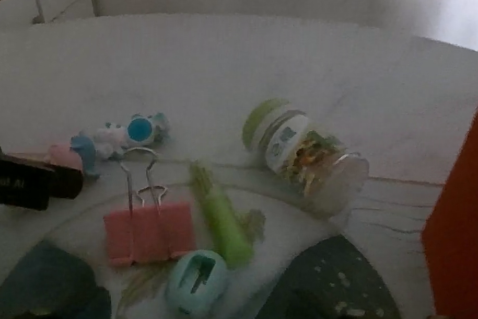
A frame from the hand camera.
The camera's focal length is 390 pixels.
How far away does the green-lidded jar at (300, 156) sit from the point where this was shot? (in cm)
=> approx. 22.5 centimetres
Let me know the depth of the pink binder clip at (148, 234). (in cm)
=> approx. 21.8 centimetres
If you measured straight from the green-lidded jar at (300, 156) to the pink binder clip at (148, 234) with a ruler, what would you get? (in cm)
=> approx. 9.9 centimetres
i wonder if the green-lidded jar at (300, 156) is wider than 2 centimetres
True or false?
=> true
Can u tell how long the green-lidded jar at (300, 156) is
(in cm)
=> approx. 8.7 centimetres
